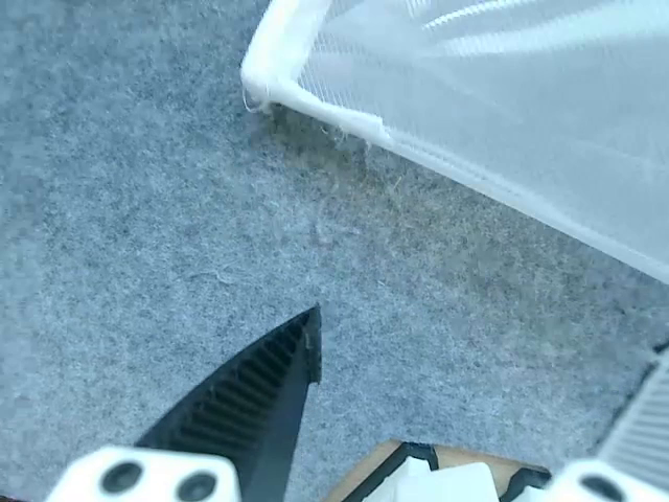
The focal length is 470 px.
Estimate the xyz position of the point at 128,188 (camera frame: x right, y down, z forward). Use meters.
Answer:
(-0.096, -0.029, 0.223)

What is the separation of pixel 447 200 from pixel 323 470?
144mm

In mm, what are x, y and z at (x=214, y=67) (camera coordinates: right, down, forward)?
(-52, -80, 207)

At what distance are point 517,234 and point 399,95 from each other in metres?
0.078

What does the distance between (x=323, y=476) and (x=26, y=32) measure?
253 millimetres

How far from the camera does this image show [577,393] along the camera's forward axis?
0.211 metres

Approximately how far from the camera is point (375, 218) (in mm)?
210

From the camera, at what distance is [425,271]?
8.29 inches

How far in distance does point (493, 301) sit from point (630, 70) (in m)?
0.106

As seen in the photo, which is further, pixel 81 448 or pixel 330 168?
pixel 81 448

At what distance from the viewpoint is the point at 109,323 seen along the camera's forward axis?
0.780 feet

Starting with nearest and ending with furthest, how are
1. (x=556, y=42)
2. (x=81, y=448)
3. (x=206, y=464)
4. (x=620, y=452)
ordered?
(x=206, y=464), (x=556, y=42), (x=620, y=452), (x=81, y=448)

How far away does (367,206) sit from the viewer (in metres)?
0.209

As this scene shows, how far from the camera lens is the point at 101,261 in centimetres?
23.2

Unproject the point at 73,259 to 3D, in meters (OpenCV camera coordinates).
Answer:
(-0.128, 0.005, 0.234)

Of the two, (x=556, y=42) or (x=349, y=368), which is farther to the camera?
(x=349, y=368)

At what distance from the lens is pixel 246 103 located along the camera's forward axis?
208mm

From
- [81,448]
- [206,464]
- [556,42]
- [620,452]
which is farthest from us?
[81,448]

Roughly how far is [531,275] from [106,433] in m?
0.226

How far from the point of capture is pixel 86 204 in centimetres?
22.8

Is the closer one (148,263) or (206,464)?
(206,464)

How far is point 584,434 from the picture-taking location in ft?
0.700

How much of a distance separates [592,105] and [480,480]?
16.2 cm
